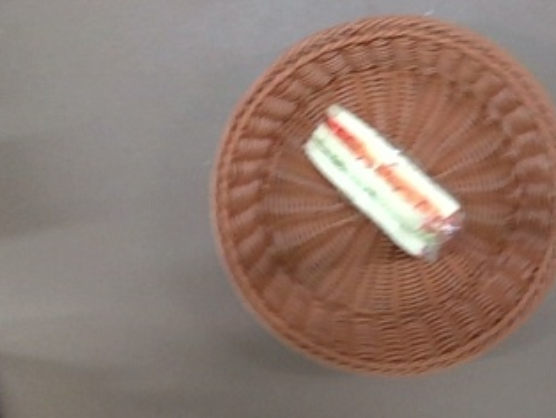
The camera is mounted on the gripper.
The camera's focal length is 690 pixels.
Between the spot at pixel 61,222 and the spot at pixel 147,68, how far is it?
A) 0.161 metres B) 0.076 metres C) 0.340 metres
A
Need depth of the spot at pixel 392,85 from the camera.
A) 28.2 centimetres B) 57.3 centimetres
B
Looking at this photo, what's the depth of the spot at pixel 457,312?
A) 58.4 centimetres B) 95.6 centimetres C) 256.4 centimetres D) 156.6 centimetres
A
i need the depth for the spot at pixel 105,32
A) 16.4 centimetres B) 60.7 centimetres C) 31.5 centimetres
B
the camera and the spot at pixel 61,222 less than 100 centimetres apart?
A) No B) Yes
B
